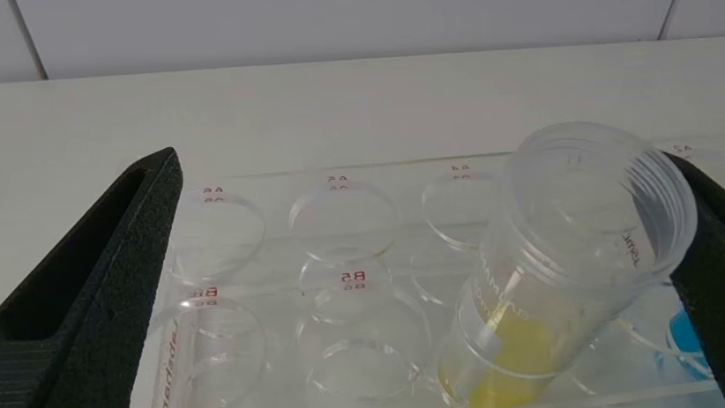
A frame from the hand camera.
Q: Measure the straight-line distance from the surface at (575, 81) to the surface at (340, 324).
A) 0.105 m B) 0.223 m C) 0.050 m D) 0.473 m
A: B
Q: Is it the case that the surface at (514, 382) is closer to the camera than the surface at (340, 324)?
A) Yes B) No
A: A
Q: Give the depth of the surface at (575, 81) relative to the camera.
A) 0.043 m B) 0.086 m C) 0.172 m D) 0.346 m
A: D
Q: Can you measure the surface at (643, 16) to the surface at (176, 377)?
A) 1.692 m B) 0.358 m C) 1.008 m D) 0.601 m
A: B
